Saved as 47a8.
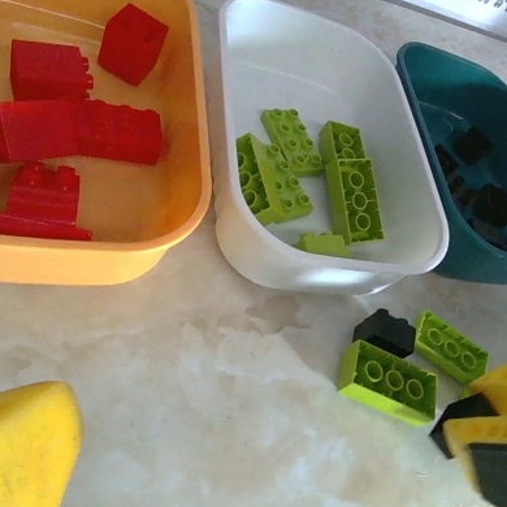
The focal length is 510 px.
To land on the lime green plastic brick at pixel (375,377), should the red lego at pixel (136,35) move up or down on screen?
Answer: Down.
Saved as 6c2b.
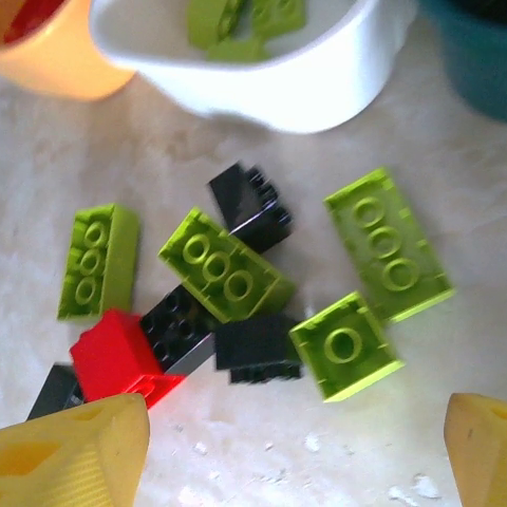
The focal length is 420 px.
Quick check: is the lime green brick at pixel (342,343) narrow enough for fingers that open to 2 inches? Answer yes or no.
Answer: Yes.
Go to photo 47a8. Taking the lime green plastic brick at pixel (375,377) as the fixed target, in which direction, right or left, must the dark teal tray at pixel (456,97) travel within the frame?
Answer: Left.
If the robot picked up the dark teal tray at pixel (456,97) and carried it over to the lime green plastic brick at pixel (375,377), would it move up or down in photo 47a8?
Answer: Down.
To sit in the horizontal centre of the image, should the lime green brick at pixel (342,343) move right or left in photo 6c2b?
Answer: Left.
